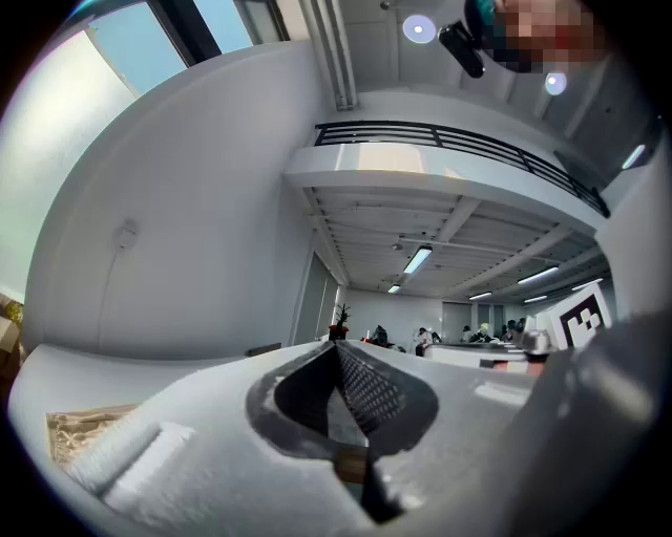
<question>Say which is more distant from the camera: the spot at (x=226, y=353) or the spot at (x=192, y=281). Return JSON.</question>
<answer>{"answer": "spot at (x=226, y=353)"}</answer>
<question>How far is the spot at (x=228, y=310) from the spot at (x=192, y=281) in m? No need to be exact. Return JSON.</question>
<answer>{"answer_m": 0.37}</answer>
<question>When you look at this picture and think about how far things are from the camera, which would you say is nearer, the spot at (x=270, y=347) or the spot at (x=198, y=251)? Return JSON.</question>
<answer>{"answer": "spot at (x=198, y=251)"}</answer>
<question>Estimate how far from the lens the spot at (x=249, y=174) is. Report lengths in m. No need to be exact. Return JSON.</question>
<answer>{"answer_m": 1.03}</answer>
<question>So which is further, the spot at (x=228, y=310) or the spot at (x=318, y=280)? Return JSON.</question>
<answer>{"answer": "spot at (x=318, y=280)"}</answer>
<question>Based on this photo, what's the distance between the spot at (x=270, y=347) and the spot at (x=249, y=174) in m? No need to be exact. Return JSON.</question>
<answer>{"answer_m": 1.66}</answer>
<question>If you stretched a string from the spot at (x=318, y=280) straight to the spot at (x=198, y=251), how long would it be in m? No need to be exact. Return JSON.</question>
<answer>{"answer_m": 2.84}</answer>
